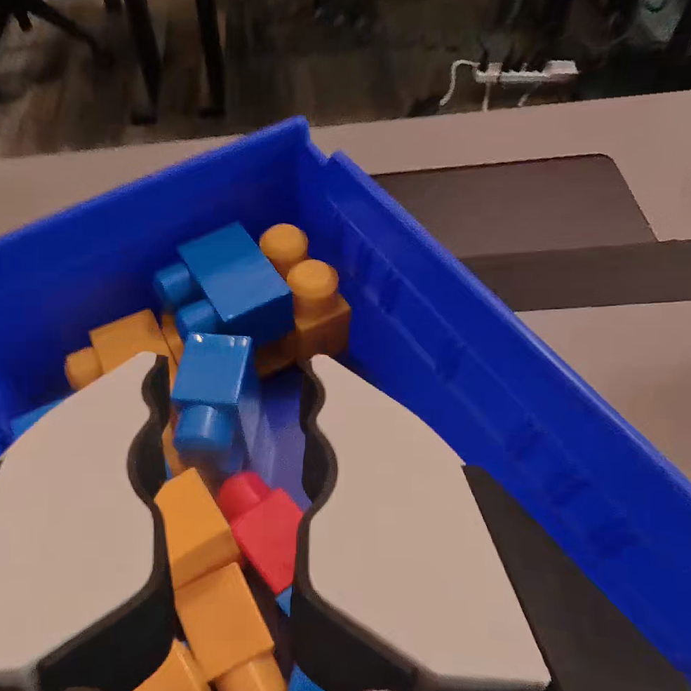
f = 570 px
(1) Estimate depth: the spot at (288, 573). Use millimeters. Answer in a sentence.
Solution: The camera sees the spot at (288, 573) at a depth of 231 mm.
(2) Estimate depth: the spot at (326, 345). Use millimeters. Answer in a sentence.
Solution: The camera sees the spot at (326, 345) at a depth of 324 mm.
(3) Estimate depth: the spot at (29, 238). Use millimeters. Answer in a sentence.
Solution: The camera sees the spot at (29, 238) at a depth of 252 mm.
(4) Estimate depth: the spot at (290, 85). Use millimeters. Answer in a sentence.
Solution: The camera sees the spot at (290, 85) at a depth of 1806 mm.
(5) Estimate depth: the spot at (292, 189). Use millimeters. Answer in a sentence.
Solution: The camera sees the spot at (292, 189) at a depth of 330 mm.
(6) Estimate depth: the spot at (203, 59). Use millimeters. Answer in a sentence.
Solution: The camera sees the spot at (203, 59) at a depth of 1889 mm.
